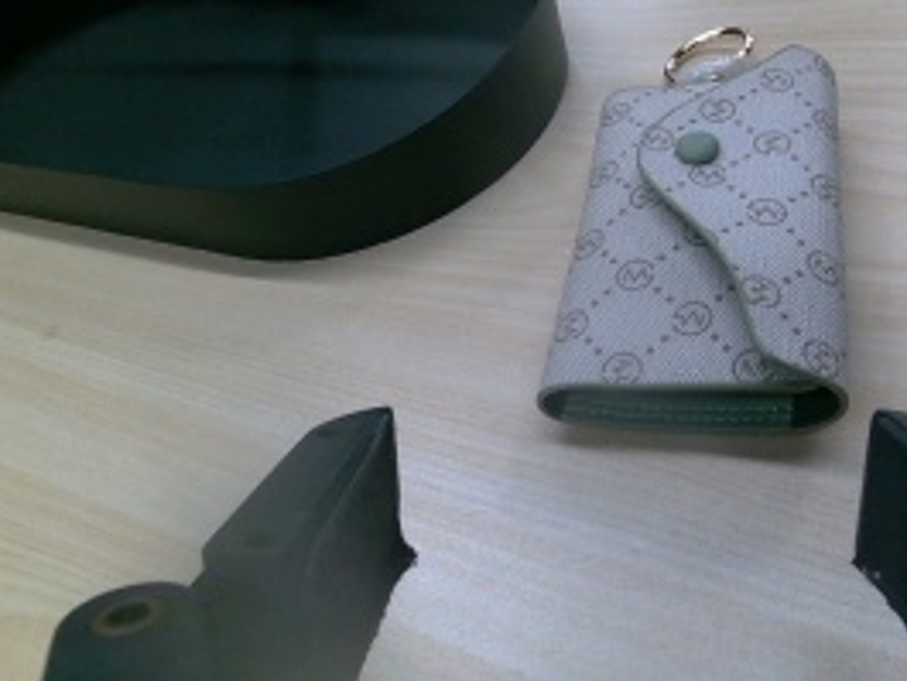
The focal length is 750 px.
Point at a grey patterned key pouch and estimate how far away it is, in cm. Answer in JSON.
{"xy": [699, 347], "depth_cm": 15.4}
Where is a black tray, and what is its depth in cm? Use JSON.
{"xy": [268, 128], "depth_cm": 27.0}
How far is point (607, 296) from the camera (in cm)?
16.6
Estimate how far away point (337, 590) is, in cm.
7.5
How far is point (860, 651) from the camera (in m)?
0.135
